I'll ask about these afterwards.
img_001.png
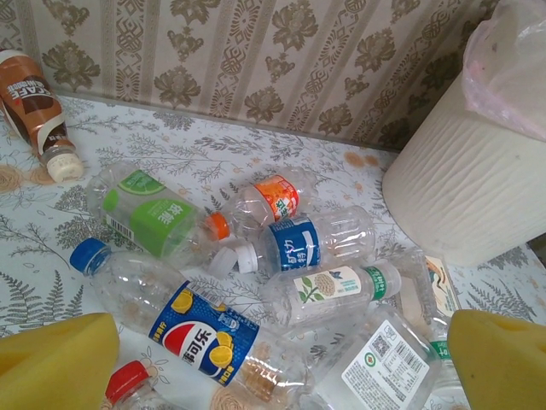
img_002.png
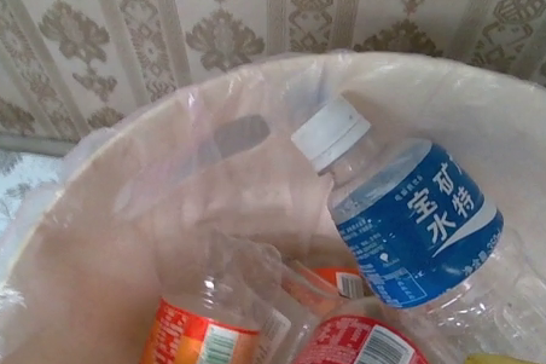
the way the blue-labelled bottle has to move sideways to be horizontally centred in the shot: left.
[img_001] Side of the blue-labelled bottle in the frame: left.
